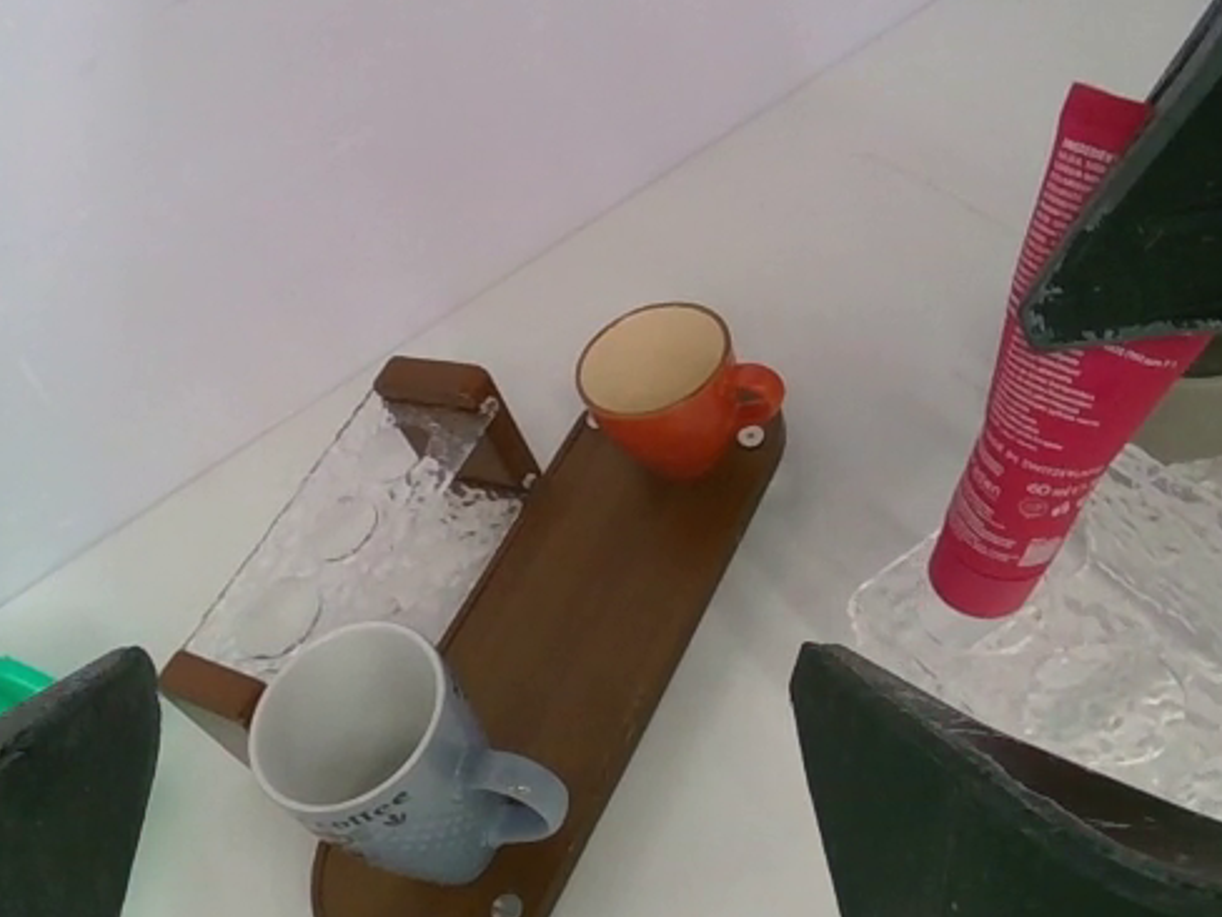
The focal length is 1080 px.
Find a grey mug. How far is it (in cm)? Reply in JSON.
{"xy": [331, 742], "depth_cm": 36.6}
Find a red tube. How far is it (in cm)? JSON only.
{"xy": [1070, 404], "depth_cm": 23.5}
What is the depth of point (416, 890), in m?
0.393
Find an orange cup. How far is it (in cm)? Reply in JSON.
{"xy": [672, 392], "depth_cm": 43.9}
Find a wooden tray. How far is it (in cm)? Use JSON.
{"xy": [567, 640], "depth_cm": 44.2}
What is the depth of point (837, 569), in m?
0.439
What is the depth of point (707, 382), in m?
0.412
